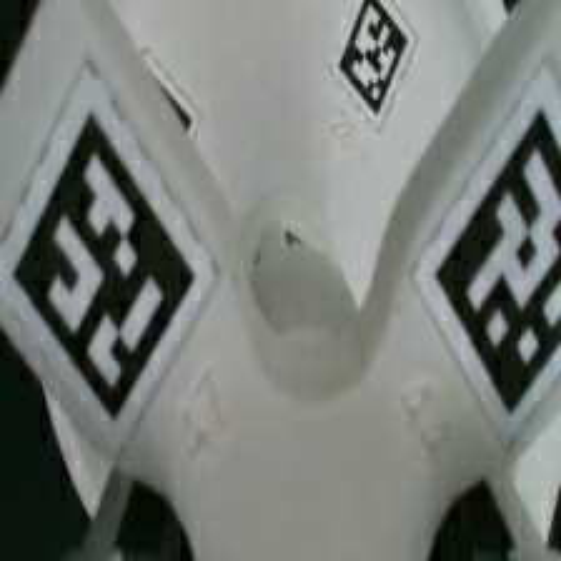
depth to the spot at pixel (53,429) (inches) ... 7
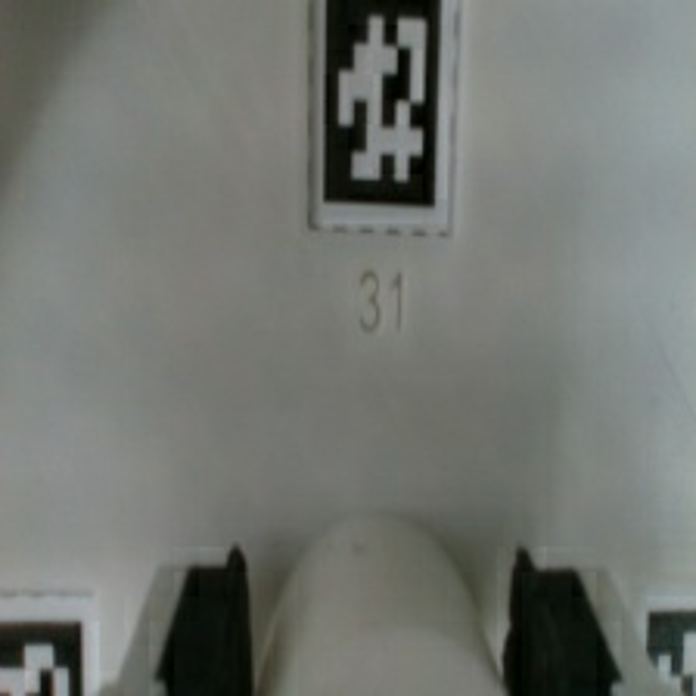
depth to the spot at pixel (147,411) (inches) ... 5
